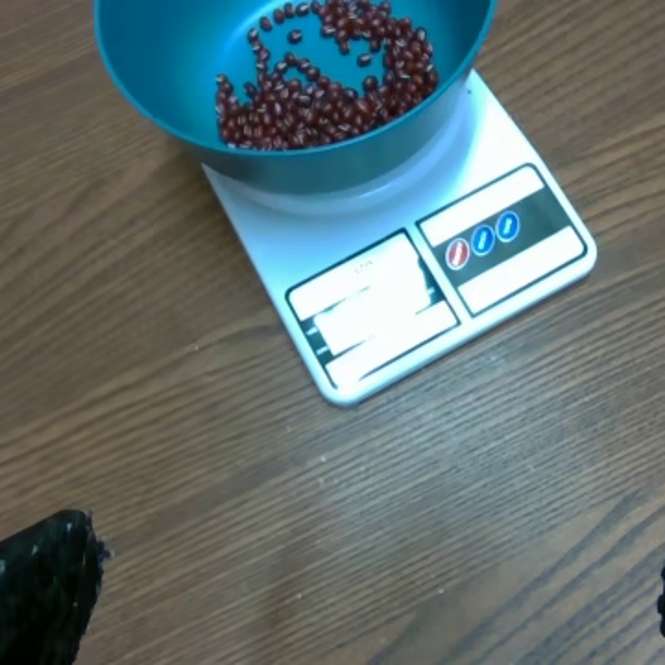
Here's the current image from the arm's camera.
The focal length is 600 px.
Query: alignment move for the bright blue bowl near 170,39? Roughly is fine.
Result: 11 cm to the left and 7 cm up.
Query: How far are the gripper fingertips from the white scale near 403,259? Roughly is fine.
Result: 21 cm in a straight line.
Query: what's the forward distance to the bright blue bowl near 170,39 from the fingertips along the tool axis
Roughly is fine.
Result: Approximately 25 cm.
